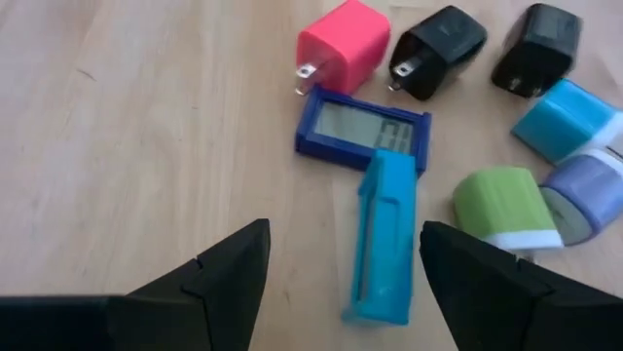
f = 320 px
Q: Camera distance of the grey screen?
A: 15.4 centimeters.
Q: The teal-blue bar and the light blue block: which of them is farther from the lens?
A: The light blue block.
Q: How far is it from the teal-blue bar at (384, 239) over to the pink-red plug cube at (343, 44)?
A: 9.4 centimeters.
